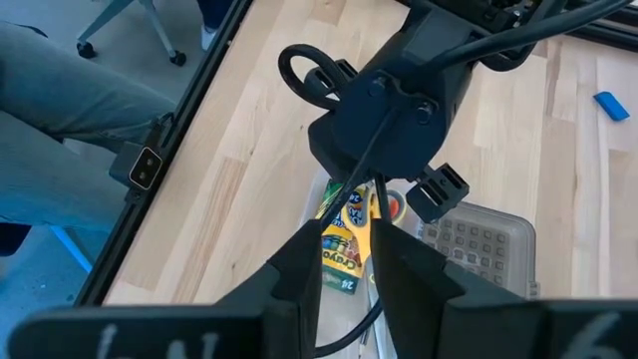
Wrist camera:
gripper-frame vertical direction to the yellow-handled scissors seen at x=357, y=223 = down
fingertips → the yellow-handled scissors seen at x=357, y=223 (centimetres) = 25
